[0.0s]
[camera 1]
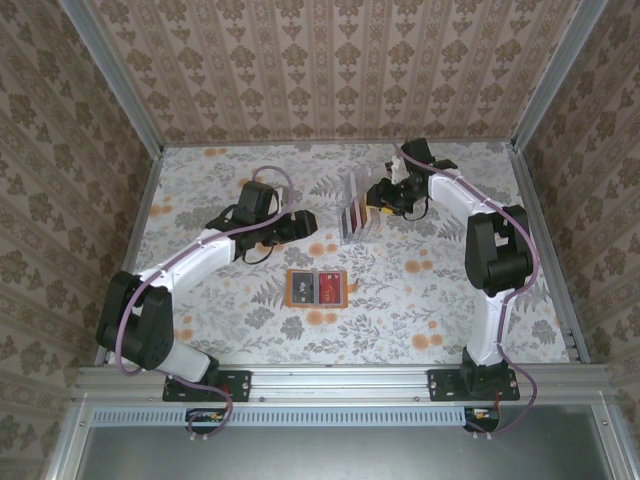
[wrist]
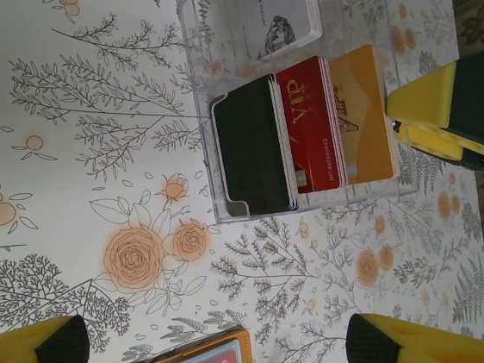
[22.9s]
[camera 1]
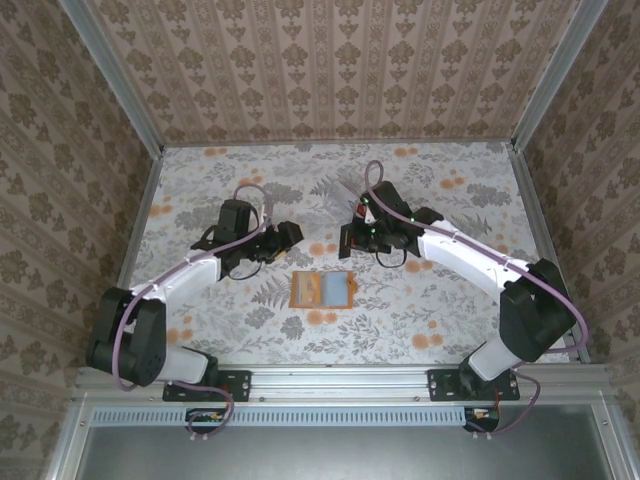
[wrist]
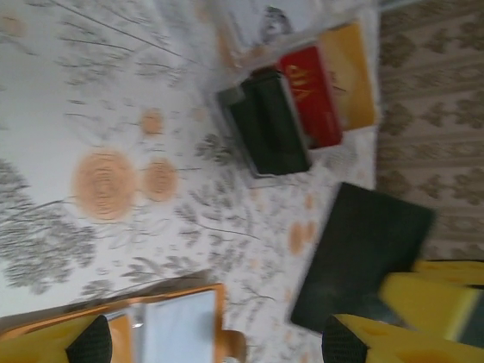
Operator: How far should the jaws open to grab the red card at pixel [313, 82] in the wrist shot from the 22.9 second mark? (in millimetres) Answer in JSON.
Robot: {"answer_mm": 27}
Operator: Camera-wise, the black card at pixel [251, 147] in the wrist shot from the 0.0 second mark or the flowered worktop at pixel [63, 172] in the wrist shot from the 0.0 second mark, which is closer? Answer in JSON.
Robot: {"answer": "flowered worktop"}
